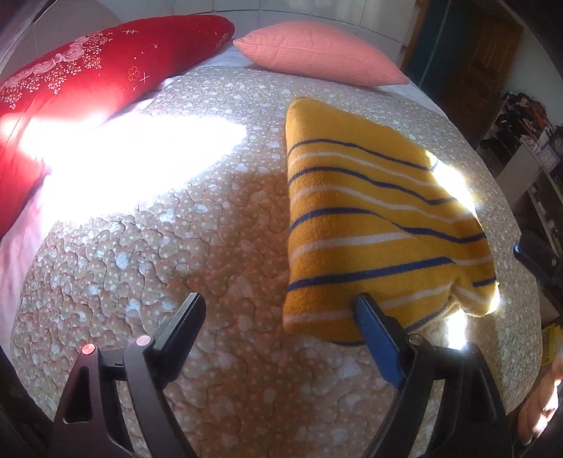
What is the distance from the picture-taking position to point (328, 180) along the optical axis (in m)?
0.153

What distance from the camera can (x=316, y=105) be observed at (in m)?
0.236

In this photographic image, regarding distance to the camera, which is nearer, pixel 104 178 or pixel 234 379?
pixel 234 379

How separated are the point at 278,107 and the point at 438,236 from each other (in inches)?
12.23

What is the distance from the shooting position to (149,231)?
0.180 meters

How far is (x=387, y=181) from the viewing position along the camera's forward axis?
175mm

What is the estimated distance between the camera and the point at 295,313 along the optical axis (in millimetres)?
113

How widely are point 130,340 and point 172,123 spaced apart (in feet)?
0.996

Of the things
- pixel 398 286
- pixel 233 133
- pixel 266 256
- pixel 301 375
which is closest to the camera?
pixel 398 286

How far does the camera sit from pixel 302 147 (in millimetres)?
186

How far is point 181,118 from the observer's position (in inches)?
11.22

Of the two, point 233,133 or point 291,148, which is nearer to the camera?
point 291,148

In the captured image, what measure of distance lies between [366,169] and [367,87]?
49.2 cm

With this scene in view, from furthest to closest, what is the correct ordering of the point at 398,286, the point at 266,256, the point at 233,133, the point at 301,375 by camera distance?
the point at 233,133 > the point at 266,256 > the point at 301,375 > the point at 398,286

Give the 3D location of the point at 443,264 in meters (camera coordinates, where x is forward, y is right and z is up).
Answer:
(0.123, 0.118, -0.020)

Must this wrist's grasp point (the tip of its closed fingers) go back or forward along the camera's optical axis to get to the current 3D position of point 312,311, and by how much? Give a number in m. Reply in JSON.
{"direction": "back", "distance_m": 0.021}

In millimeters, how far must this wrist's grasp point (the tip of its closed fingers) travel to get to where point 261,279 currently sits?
44

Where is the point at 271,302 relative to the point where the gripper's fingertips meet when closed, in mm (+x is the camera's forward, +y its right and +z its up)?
(32, -5, -16)

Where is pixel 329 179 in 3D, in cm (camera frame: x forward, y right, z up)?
(15.4, 3.7, 4.2)

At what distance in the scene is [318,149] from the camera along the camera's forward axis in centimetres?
18.0

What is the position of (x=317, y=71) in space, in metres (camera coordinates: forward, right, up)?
(0.412, 0.095, 0.403)

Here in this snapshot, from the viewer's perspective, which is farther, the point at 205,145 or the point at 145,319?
the point at 205,145

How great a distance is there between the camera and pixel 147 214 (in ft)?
0.622

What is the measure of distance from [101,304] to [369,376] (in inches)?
9.13

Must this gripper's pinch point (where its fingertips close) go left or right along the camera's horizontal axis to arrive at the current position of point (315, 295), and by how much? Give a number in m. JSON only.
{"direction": "right", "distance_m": 0.020}

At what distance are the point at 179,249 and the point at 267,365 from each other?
0.120m

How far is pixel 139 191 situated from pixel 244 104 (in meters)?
0.234
